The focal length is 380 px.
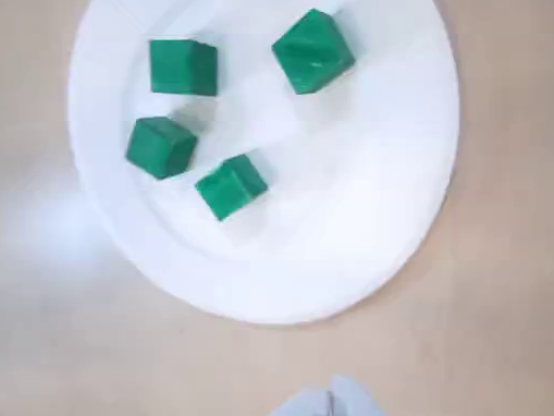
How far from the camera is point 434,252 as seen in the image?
0.195 metres

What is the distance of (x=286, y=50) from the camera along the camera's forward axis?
171 millimetres

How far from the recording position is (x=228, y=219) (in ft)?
0.690

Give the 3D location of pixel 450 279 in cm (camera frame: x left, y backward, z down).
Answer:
(-8.5, -19.6, 3.6)

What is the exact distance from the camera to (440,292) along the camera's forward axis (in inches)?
7.77

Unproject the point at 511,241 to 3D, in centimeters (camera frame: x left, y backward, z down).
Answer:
(-10.8, -18.9, 1.6)

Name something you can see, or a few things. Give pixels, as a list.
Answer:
- green blocks [160, 145]

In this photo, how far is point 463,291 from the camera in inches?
7.72

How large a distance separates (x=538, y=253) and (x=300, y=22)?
0.149 meters

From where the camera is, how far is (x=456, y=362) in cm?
20.2

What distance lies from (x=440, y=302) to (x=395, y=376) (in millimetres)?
50

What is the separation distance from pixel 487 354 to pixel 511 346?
0.011m

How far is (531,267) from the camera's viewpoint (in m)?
0.190

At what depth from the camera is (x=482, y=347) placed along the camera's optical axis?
20.0 cm

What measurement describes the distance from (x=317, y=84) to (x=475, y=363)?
0.162 metres
